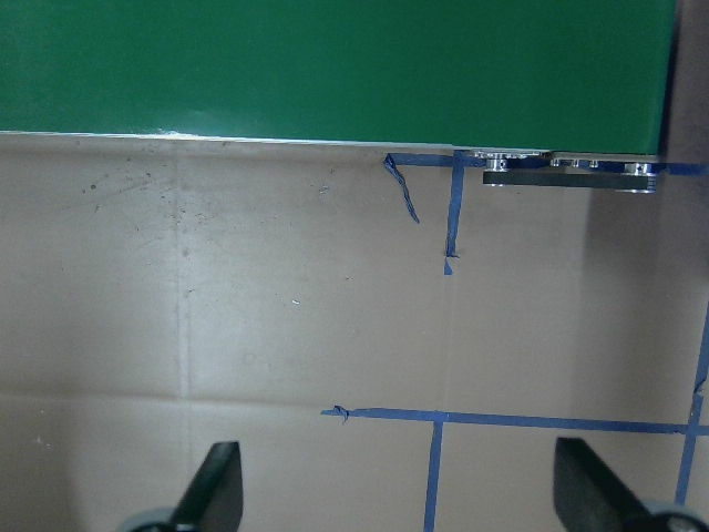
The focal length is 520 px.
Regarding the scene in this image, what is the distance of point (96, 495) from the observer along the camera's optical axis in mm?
523

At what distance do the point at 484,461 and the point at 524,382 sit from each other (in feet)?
0.29

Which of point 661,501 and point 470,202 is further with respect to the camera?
point 661,501

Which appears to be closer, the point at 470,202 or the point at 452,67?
the point at 452,67

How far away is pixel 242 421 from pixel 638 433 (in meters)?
0.38

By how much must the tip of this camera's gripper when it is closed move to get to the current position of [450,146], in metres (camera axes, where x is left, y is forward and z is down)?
(-0.058, 0.222, -0.146)

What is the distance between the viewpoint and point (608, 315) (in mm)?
469

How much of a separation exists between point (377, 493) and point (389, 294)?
20.2 cm

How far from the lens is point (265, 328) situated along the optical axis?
0.48m

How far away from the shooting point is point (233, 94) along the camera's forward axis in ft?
1.25

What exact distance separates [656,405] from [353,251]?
1.042ft

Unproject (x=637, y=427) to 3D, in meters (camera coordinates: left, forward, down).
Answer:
(-0.265, 0.485, 0.152)

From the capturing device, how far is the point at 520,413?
48.8cm

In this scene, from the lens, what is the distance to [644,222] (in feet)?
1.49

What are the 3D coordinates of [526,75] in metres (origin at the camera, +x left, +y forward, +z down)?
(-0.122, 0.370, -0.137)

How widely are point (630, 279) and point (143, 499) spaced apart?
51.7 centimetres

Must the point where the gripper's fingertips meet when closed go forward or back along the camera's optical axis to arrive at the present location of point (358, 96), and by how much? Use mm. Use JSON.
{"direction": "forward", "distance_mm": 217}

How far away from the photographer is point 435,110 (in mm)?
376

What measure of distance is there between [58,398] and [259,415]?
0.659 ft

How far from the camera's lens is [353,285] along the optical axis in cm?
47.5

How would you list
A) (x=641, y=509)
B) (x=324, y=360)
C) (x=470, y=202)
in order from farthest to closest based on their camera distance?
(x=324, y=360) → (x=470, y=202) → (x=641, y=509)

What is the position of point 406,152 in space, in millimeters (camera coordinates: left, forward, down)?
(-43, 452, -100)

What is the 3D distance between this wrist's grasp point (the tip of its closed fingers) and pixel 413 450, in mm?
363

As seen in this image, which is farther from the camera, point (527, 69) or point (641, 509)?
point (527, 69)

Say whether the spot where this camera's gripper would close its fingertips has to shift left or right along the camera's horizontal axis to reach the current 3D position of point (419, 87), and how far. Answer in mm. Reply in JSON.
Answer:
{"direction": "right", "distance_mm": 34}

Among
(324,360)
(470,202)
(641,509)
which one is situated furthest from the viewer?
(324,360)

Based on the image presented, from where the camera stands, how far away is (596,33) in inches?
14.33
